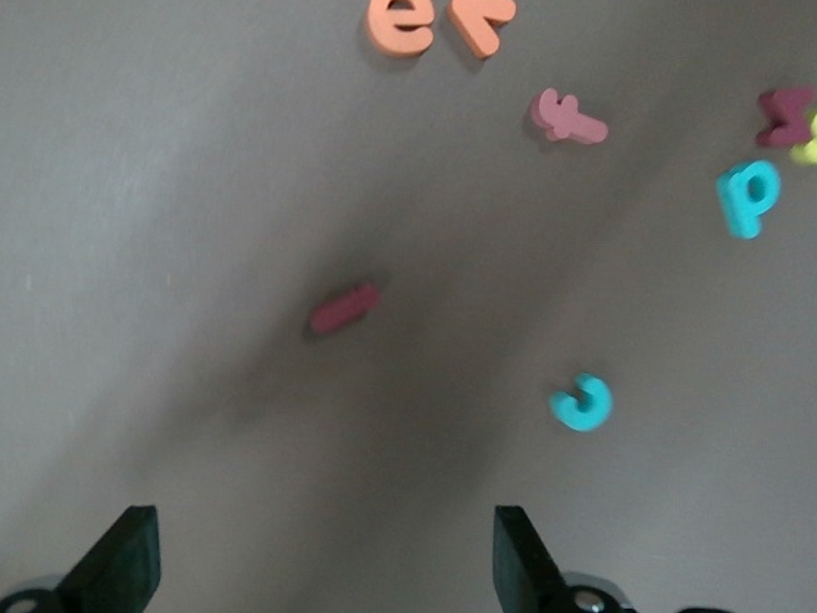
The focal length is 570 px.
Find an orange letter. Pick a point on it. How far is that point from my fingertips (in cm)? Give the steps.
Where the fingertips would meet: at (327, 518), depth: about 16.4 cm
Orange letter: at (398, 31), depth: about 20.9 cm
Forward = object depth - fingertip depth = 20.9 - 16.4 = 4.5 cm
Right of the fingertips: about 2.4 cm
Down from the fingertips: about -16.2 cm
Straight-line distance = sqrt(forward^2 + right^2 + down^2) = sqrt(4.5^2 + 2.4^2 + (-16.2)^2) = 17.0 cm
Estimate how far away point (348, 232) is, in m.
0.223
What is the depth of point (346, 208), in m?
0.222
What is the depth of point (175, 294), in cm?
21.3
